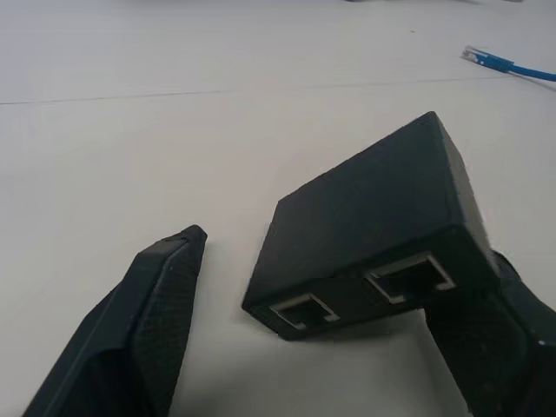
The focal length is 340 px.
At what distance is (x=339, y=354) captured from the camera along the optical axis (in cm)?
8.7

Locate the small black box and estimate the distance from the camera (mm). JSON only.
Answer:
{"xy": [373, 229], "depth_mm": 68}

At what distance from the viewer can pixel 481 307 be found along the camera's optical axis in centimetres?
6.5

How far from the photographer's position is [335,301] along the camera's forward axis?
0.238 feet

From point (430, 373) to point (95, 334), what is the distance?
2.96 inches

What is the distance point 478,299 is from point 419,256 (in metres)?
0.017

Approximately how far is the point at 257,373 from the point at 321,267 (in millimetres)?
33

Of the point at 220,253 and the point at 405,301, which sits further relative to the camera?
the point at 220,253

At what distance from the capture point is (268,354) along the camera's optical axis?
0.086 meters

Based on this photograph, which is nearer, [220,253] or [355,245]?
[355,245]

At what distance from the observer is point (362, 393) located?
0.263 feet

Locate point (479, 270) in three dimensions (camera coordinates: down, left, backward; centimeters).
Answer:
(1.1, -3.7, -6.2)

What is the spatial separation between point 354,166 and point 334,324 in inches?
1.71

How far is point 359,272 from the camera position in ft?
0.215

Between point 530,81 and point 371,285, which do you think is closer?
point 371,285

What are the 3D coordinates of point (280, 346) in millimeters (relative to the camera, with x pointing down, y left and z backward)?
(35, 0, -87)

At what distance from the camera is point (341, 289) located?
70 mm

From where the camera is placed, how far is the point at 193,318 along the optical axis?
9.0 cm
